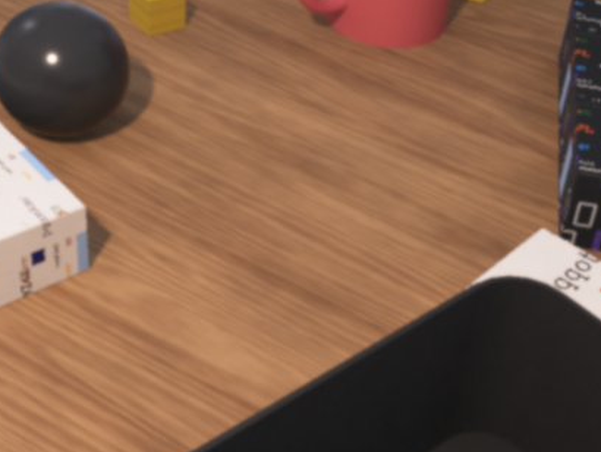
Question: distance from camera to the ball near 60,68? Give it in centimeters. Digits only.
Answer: 52.7

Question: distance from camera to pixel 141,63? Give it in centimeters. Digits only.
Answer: 63.3

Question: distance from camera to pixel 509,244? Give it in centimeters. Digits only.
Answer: 53.1

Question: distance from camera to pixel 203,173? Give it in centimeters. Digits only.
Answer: 55.8

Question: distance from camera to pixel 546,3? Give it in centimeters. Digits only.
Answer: 72.9

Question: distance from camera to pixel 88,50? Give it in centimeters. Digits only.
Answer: 53.3

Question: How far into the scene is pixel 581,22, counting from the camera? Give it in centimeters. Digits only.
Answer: 61.9

